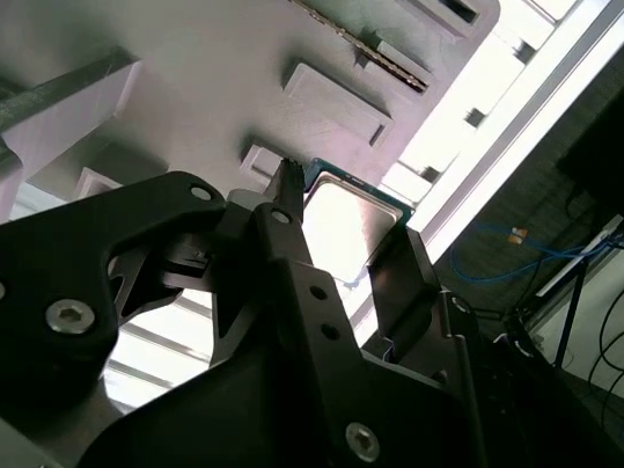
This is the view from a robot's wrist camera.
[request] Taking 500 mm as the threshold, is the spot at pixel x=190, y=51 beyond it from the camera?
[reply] No.
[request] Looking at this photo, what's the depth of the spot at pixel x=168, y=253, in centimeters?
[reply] It's 11.1 cm away.
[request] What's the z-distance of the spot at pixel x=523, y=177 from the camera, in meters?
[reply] The spot at pixel x=523, y=177 sits about 1.214 m away.
